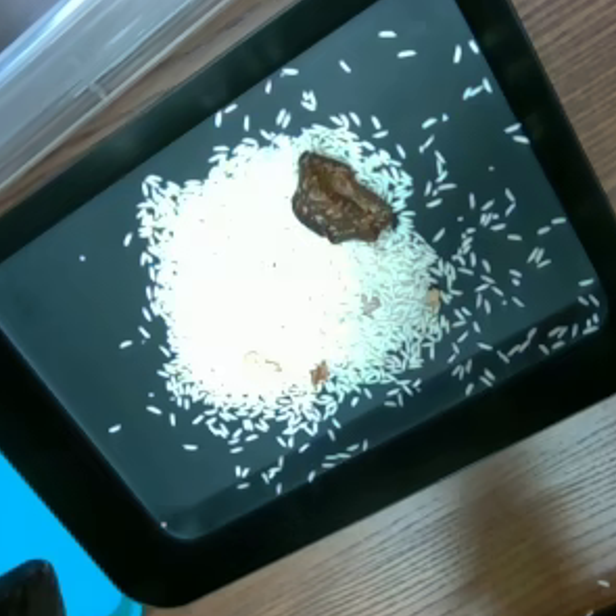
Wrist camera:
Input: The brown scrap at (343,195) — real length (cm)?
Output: Roughly 4.4 cm at its longest.
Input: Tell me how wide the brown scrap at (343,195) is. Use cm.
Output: I'd estimate 2.8 cm.
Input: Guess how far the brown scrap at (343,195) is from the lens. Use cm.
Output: 28.3 cm, roughly.
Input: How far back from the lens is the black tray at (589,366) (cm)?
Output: The black tray at (589,366) sits about 29.9 cm away.
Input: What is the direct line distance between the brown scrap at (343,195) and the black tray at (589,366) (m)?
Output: Estimated: 0.131 m.
